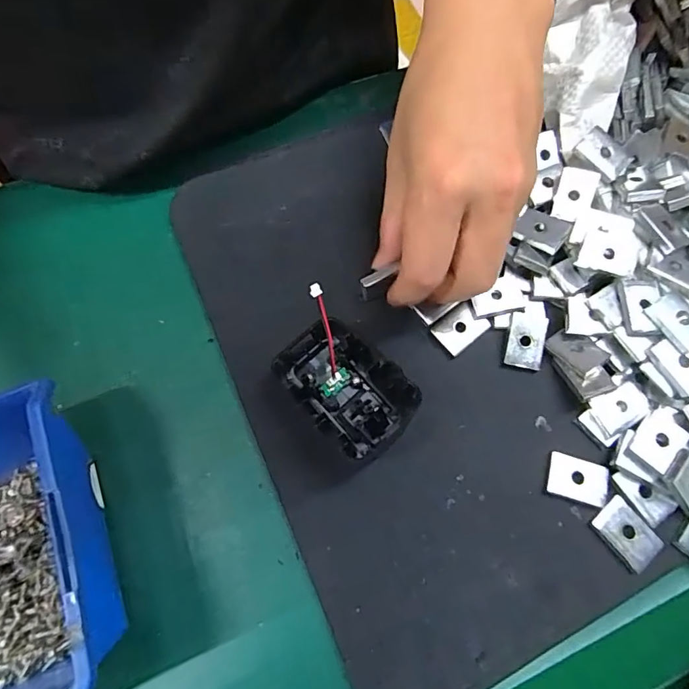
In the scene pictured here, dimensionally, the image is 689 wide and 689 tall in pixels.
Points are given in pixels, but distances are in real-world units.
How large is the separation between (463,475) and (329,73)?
0.262 metres

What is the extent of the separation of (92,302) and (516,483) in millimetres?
247

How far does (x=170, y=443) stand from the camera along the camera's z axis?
0.824 ft

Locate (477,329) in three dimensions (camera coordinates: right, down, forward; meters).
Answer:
(0.072, -0.009, 0.252)

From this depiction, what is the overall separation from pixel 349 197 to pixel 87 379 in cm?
17.5

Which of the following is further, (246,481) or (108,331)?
(108,331)

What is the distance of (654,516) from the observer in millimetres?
221

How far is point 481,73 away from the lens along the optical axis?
18.3 cm

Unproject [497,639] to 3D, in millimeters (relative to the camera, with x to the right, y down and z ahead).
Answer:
(67, 127, 209)

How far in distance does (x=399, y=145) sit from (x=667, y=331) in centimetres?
15.6

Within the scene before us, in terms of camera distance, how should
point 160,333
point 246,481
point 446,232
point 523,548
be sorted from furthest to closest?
1. point 160,333
2. point 246,481
3. point 523,548
4. point 446,232

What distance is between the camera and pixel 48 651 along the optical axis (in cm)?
21.7

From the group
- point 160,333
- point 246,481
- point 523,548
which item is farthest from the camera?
point 160,333

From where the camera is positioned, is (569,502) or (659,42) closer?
(569,502)

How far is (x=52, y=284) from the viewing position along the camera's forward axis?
28.5cm

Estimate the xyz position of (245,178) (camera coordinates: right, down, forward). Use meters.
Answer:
(-0.059, -0.101, 0.289)

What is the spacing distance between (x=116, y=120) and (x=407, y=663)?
11.73 inches

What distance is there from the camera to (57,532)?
183 millimetres

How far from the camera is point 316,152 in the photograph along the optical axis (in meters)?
0.297

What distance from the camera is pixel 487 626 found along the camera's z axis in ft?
0.695

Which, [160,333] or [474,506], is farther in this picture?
[160,333]

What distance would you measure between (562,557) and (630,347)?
107mm

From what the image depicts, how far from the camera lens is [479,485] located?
0.231 m
